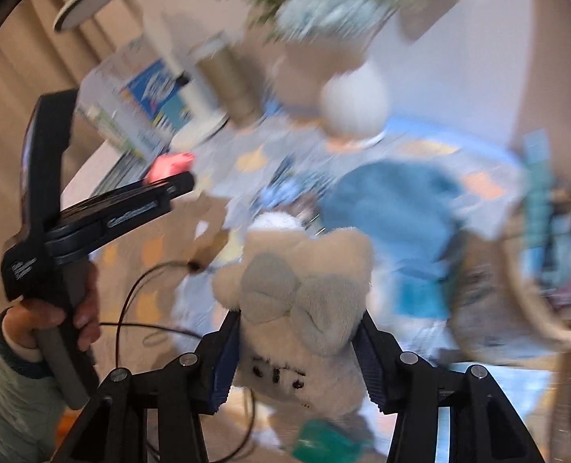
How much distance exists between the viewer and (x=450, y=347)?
0.506 feet

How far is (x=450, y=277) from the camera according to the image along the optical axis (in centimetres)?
15.4

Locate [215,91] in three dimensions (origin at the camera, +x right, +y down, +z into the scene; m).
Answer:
(-0.128, -0.257, 0.385)

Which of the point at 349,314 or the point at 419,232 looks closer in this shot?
the point at 349,314

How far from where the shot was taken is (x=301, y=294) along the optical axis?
0.096m

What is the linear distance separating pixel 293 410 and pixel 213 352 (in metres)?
0.146

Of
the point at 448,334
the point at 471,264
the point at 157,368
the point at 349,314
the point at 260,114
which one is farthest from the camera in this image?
the point at 260,114

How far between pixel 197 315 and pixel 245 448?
0.154 metres

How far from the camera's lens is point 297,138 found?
1.169 feet

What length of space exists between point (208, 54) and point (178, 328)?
0.409 metres

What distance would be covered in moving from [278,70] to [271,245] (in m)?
0.400

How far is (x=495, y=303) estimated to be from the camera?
89 mm

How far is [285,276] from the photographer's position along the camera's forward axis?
0.326 feet

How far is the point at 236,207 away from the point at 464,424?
12.52 inches

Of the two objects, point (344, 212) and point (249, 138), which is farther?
point (249, 138)

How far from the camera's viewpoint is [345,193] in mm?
205

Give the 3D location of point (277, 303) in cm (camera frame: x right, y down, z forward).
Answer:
(-0.3, 2.9, 9.8)

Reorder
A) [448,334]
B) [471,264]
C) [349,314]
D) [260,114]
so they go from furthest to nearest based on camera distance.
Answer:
1. [260,114]
2. [448,334]
3. [471,264]
4. [349,314]

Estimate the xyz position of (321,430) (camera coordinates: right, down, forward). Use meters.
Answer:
(0.026, 0.147, 0.138)

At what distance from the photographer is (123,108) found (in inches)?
16.24

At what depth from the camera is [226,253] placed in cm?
28.7
